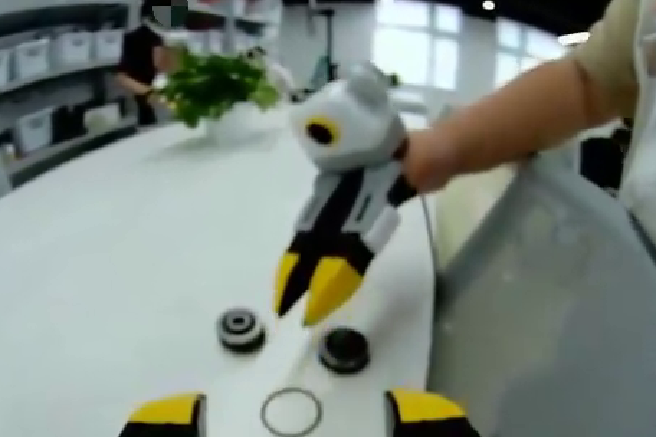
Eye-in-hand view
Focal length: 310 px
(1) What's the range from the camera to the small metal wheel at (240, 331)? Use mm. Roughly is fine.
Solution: approximately 249 mm
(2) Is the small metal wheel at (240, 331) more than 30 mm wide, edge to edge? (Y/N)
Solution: Y
